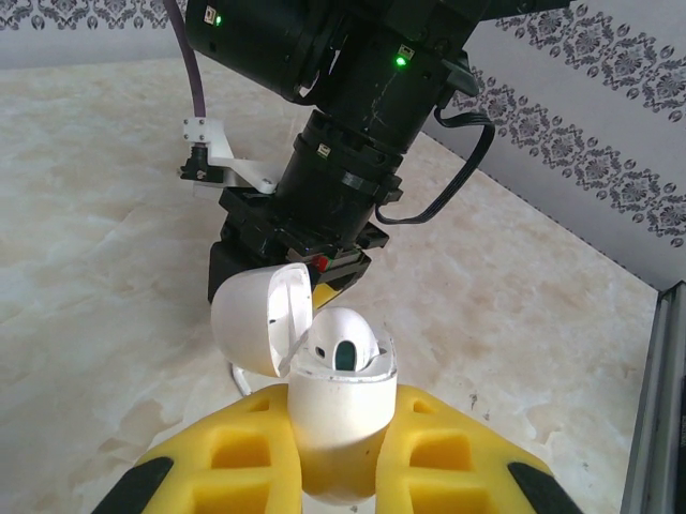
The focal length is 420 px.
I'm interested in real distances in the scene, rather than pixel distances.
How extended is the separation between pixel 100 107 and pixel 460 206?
447 millimetres

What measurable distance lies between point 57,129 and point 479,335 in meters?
0.458

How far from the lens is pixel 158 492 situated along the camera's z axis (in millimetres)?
55

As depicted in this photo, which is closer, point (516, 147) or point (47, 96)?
point (47, 96)

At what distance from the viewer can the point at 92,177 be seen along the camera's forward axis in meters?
0.381

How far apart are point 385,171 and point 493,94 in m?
0.554

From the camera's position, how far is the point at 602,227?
2.134ft

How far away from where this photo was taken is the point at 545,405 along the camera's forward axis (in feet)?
1.194

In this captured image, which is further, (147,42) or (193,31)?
(147,42)

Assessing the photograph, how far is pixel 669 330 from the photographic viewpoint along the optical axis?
0.528 m

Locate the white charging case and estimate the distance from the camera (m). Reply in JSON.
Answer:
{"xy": [334, 411], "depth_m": 0.071}

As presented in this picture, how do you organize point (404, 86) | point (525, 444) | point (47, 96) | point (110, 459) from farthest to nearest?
point (47, 96), point (525, 444), point (110, 459), point (404, 86)

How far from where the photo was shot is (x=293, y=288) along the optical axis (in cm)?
9.3

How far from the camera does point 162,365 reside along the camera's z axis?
281mm

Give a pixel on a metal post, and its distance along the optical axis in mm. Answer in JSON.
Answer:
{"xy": [654, 407], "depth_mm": 414}

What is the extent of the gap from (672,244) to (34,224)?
0.774 metres

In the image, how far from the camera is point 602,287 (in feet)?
1.748

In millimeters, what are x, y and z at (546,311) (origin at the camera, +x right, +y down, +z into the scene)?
(230, 55, 459)

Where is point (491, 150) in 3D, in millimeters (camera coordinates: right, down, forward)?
(264, -187, 712)
